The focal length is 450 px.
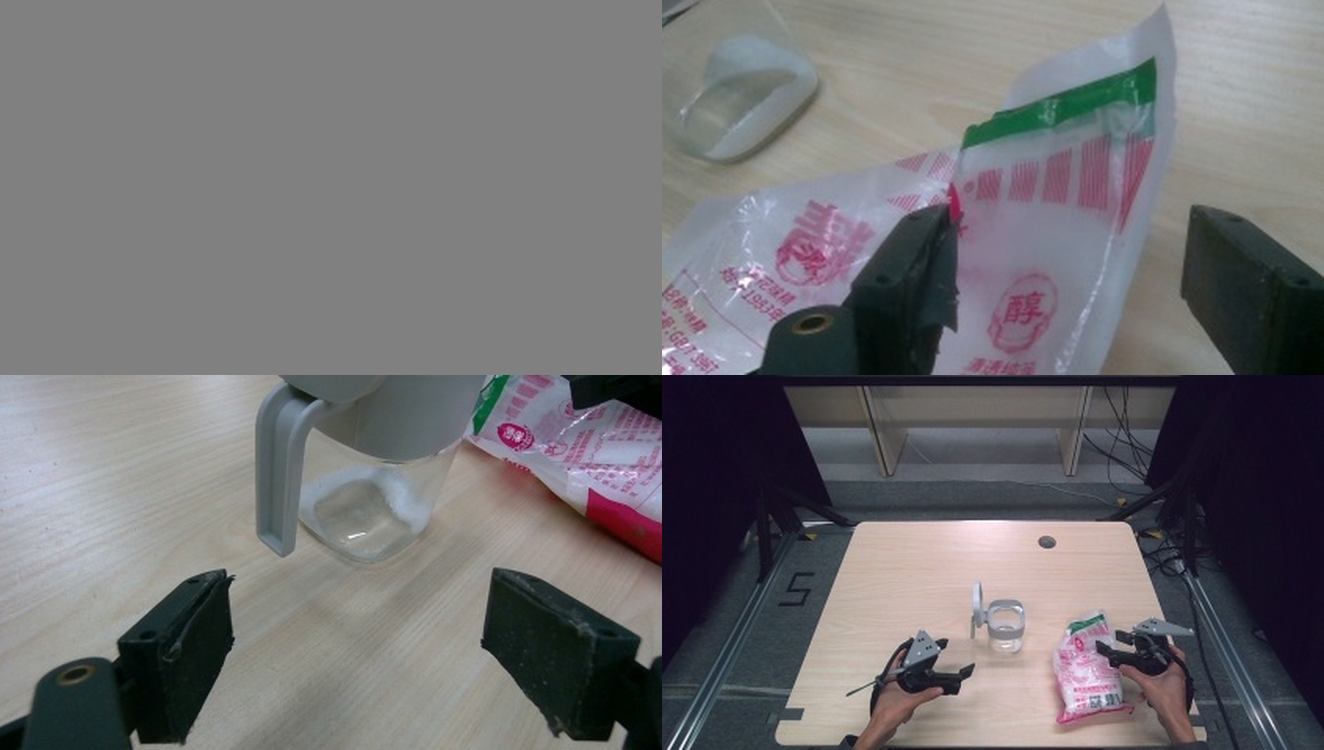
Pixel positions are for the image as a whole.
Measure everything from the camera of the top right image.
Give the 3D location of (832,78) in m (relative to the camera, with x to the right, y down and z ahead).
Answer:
(-0.087, -0.060, 0.256)

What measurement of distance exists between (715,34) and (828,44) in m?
0.088

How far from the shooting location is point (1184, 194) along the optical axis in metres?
0.164

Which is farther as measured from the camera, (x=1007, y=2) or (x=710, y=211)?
(x=1007, y=2)

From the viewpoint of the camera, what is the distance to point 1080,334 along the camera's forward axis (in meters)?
0.093

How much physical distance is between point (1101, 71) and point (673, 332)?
0.138 metres

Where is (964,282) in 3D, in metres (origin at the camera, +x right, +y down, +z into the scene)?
(-0.008, 0.028, 0.130)

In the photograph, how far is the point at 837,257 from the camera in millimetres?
156

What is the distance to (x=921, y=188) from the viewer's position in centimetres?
16.9

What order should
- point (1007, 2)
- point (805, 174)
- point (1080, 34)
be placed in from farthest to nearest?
1. point (1007, 2)
2. point (1080, 34)
3. point (805, 174)

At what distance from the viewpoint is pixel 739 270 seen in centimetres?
14.2

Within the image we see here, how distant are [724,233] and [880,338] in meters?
0.104

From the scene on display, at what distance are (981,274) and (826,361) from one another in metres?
0.073

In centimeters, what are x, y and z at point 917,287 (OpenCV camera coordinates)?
(-1.2, 1.6, 7.4)

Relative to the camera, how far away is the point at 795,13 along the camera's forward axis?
311 mm

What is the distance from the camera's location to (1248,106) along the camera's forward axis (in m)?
0.184

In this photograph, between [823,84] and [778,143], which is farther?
[823,84]

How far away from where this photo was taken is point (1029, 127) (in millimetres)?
145

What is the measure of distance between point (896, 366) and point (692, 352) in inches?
3.24

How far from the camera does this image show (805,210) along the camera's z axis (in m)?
0.161

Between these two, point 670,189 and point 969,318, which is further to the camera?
point 670,189

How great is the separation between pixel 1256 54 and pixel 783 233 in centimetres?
21.2

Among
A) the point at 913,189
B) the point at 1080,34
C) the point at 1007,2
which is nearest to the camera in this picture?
the point at 913,189
